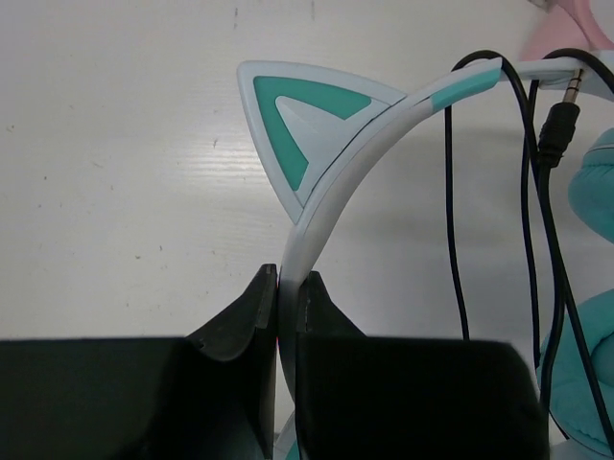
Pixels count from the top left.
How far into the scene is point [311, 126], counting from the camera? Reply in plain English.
Along the camera's viewing axis, point [311, 126] is 4.7 in out.
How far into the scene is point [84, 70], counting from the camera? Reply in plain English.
Along the camera's viewing axis, point [84, 70] is 13.0 in out.
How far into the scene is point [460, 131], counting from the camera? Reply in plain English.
Along the camera's viewing axis, point [460, 131] is 11.6 in out.
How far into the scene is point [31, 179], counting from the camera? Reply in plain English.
Along the camera's viewing axis, point [31, 179] is 14.0 in out.
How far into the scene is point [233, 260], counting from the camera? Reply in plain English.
Along the camera's viewing axis, point [233, 260] is 13.4 in out.
